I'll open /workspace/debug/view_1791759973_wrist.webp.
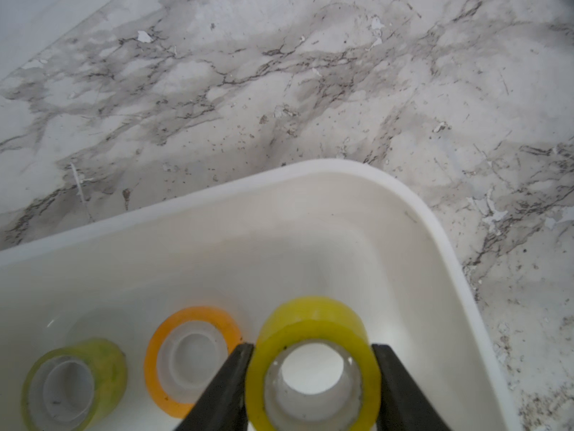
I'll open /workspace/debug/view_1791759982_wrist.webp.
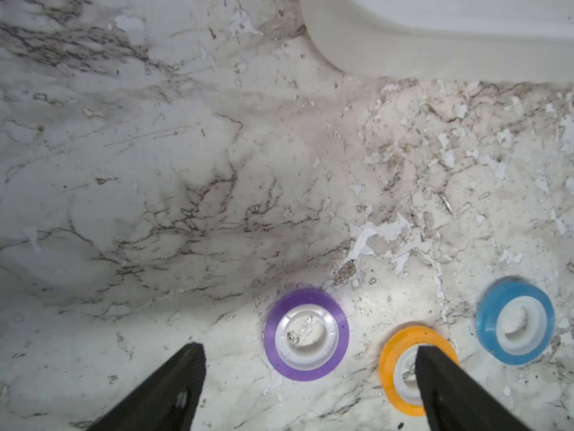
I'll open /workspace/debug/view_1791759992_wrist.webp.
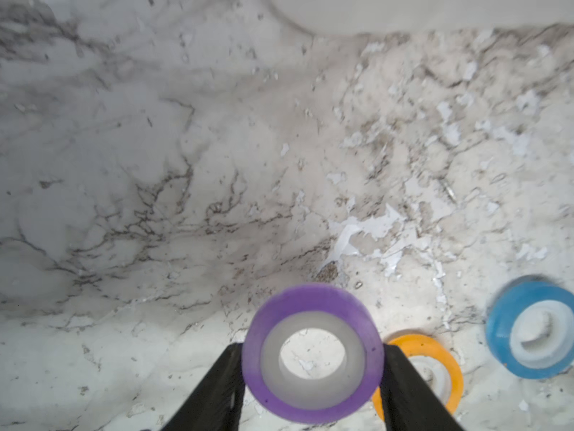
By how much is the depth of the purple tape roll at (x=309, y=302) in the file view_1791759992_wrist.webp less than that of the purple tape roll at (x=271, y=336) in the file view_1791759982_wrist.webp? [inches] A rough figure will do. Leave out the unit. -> 3
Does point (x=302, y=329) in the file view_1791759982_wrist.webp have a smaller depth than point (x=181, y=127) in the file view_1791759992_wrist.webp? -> No
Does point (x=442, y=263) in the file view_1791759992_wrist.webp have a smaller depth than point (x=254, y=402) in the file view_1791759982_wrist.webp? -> Yes
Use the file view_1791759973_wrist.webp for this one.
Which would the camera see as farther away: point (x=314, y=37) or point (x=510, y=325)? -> point (x=314, y=37)
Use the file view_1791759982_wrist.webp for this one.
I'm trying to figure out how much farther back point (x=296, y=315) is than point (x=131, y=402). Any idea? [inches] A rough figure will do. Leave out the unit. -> 3
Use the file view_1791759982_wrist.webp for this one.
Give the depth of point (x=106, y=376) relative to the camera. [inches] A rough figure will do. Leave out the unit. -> 6
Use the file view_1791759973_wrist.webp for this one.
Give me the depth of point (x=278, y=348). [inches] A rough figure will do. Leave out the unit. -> 3
